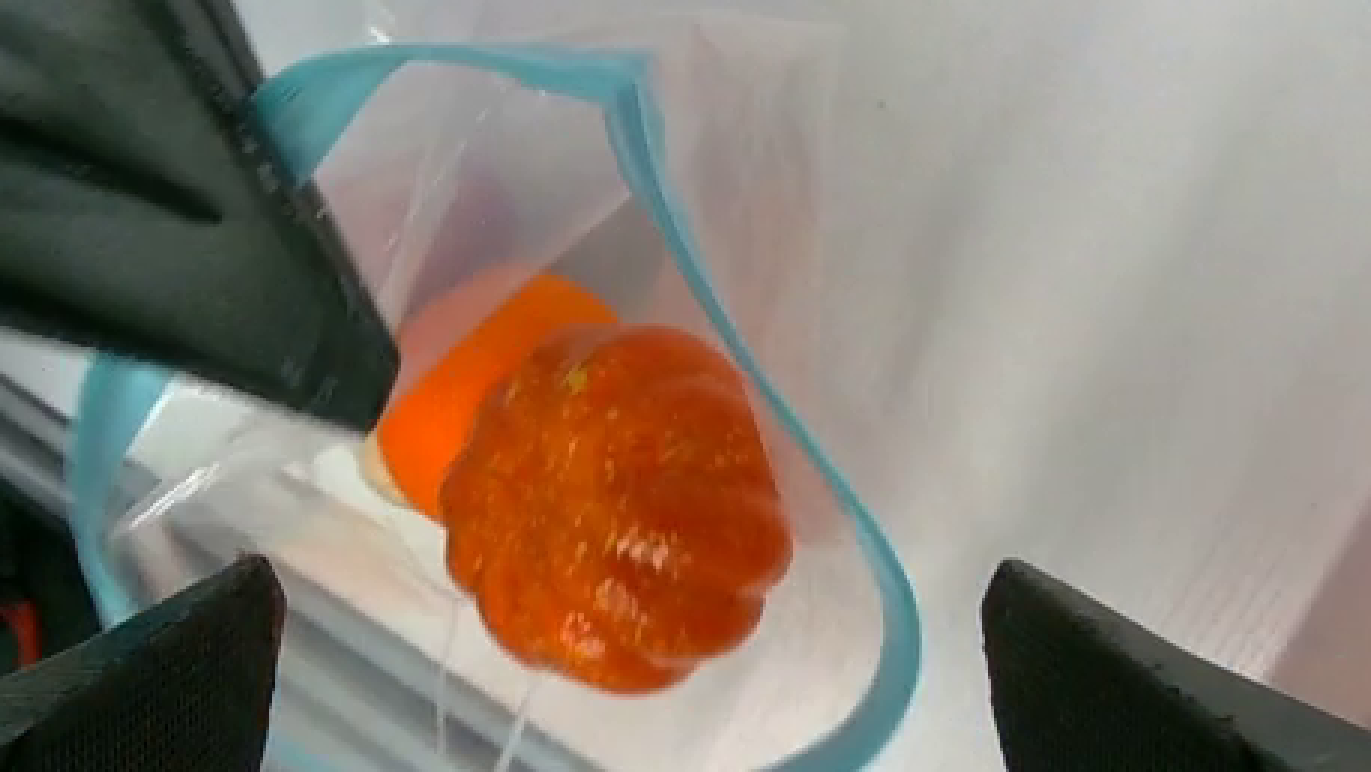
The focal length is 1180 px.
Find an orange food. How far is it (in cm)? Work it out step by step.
Position in the image: (612, 507)
Endpoints: (550, 340), (666, 686)
Size in the image = √((666 − 550)² + (686 − 340)²) = 365 px
Real size ≈ 8.3 cm
Depth = focal length × real size / size in the image = 1180 × 8.3 / 365 = 26.8 cm
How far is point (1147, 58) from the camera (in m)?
0.360
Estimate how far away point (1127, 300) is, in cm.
35.9
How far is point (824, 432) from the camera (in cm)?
38.6
